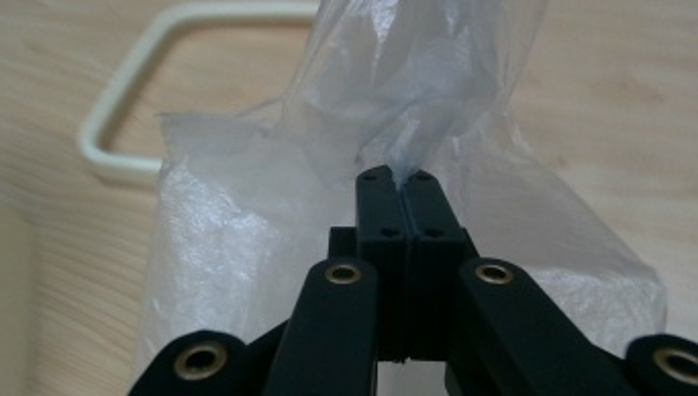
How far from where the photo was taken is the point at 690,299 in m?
0.191

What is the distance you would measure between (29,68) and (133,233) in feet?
0.698

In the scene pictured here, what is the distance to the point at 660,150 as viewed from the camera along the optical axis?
0.769ft

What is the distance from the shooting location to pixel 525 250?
0.196 meters

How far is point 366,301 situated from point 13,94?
38.6 centimetres

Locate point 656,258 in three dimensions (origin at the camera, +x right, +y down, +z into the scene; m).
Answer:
(0.141, 0.028, 0.203)

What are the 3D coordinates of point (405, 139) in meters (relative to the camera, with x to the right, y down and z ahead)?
(0.016, -0.017, 0.128)

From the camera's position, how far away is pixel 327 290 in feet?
0.224

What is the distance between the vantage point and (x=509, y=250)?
19.6cm

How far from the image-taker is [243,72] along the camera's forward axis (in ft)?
1.030

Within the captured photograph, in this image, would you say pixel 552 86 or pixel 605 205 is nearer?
pixel 605 205

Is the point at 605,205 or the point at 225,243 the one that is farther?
the point at 605,205

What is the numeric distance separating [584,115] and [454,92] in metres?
0.155

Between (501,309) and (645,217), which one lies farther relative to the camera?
(645,217)

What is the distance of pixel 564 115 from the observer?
25.5cm

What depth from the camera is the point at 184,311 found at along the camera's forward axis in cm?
19.4

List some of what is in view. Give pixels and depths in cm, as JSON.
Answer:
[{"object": "pinched plastic bag", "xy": [223, 245], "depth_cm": 19.0}]

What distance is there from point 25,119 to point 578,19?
39.8 cm
